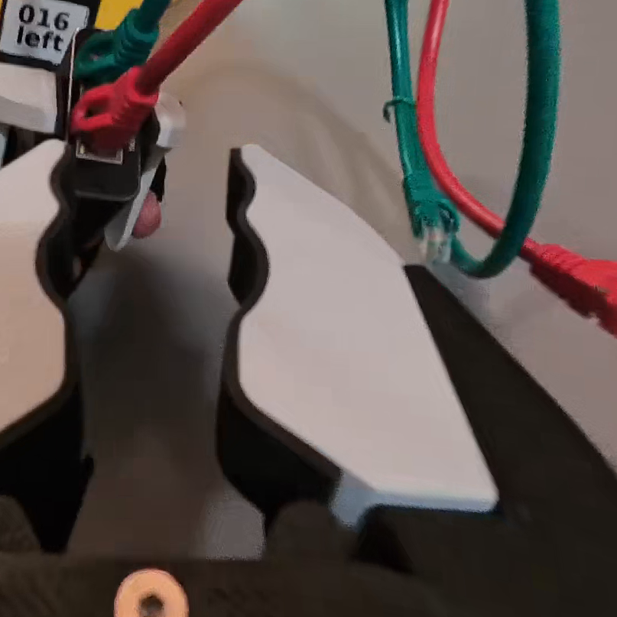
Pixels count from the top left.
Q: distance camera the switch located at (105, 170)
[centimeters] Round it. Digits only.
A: 15
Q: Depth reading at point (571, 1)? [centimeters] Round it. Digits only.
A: 35
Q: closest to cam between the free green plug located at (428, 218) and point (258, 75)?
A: free green plug located at (428, 218)
